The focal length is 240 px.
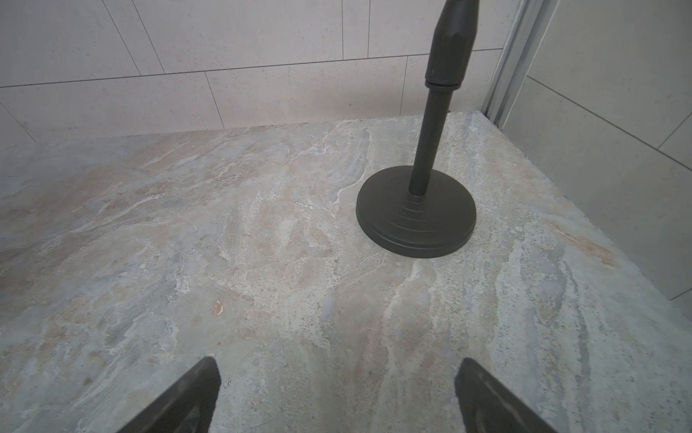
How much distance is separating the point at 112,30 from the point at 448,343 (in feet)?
1.70

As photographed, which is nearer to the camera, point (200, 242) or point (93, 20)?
point (200, 242)

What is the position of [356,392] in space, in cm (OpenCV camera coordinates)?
(1.3, 9.4, 15.1)

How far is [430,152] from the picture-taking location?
200 millimetres

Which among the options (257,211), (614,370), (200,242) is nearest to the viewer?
(614,370)

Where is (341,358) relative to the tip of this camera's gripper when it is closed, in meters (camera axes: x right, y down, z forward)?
(0.004, 0.030, 0.068)

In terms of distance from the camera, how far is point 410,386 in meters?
0.15

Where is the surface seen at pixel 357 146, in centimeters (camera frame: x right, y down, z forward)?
(3.1, -10.7, 33.8)

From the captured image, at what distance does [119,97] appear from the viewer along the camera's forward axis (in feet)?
1.23

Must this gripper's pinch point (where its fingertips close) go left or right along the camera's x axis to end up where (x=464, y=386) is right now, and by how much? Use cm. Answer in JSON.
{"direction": "right", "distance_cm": 4.6}

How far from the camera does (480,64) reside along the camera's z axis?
36.1 cm

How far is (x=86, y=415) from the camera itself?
0.15 meters

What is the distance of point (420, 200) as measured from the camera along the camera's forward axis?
9.13 inches

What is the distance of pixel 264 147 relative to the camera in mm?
353

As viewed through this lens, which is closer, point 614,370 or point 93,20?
point 614,370

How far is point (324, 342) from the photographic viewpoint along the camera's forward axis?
0.560ft

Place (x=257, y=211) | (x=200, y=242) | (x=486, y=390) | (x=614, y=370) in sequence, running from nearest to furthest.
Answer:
(x=486, y=390), (x=614, y=370), (x=200, y=242), (x=257, y=211)

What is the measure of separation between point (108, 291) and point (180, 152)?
0.713 ft

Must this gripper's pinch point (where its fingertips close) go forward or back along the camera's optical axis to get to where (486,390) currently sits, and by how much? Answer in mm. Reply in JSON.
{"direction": "back", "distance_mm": 22}

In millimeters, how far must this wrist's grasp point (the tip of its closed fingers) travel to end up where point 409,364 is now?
86

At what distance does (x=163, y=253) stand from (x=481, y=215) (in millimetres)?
313

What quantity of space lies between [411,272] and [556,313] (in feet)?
0.34

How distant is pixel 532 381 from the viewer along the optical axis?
14.9 cm

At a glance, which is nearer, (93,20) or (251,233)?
(251,233)

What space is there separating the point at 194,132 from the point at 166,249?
239 mm

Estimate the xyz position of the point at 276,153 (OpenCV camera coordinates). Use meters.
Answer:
(-0.082, -0.097, 0.337)

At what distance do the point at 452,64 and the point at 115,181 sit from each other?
40.0cm
